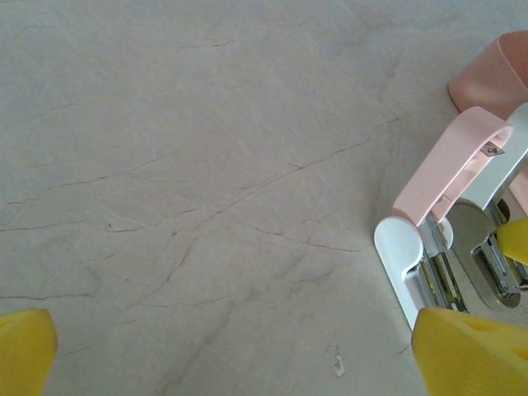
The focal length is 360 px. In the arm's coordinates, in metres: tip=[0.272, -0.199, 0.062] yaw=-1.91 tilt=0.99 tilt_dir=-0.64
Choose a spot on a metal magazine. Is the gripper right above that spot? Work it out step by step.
Metal magazine: at (495, 261)
Where the gripper would land: (182, 342)
Gap right in the picture ≈ 0.170 m
Gap up in the picture ≈ 0.044 m
Picture right, in the arm's axes = (cos(yaw), sin(yaw)) = (cos(-1.91), sin(-1.91)) = (-0.333, -0.943)
Picture up, in the arm's axes = (-sin(yaw), cos(yaw)) = (0.943, -0.333)
Move = gap right × picture right + gap up × picture up = 0.170 × (-0.333, -0.943) + 0.044 × (0.943, -0.333) = (-0.015, -0.175) m
Goal = tip + move = (0.272, -0.199) + (-0.015, -0.175) = (0.257, -0.374) m
Distance to move = √((-0.015)² + (-0.175)²) = 0.176 m
Lined up (within 0.02 m)? 0.176 ≥ 0.02, so no
